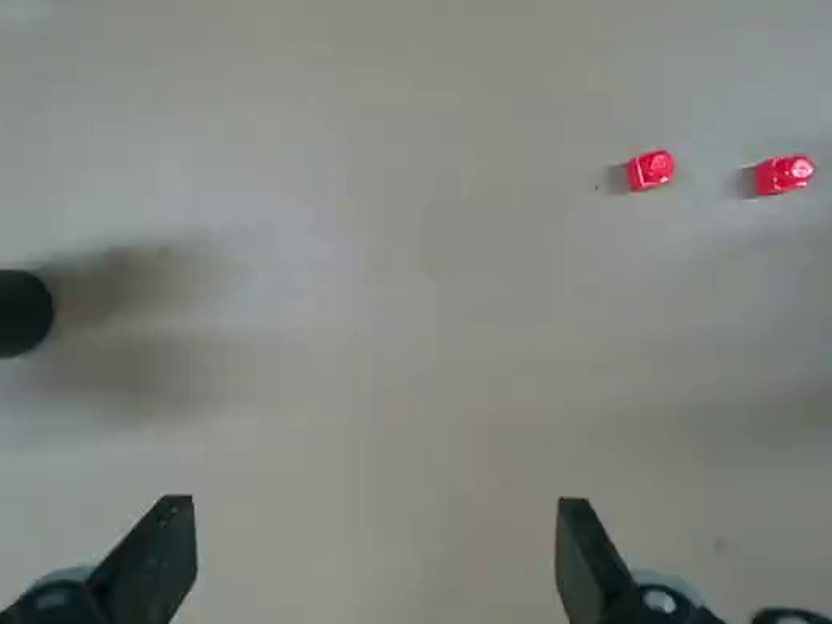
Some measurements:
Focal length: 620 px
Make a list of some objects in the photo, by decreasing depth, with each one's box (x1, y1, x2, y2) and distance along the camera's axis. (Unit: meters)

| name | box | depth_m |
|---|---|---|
| red toy block | [626, 150, 675, 190] | 0.608 |
| red toy block | [754, 155, 814, 195] | 0.601 |

